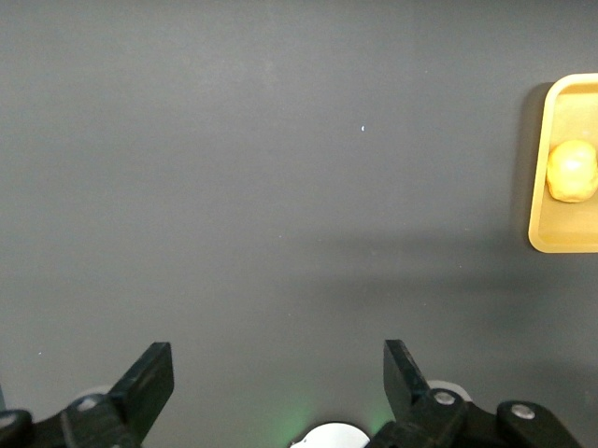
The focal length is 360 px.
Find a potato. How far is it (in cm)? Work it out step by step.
Position in the image: (572, 170)
Edges: (571, 140), (571, 202)
Apparent span = 202 - 140 = 62 px
Real span: about 9.1 cm
Depth = focal length * real span / apparent span = 360 * 9.1 / 62 = 52.8 cm
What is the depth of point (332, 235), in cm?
61.3
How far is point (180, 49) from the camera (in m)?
0.55
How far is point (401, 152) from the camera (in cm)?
57.2
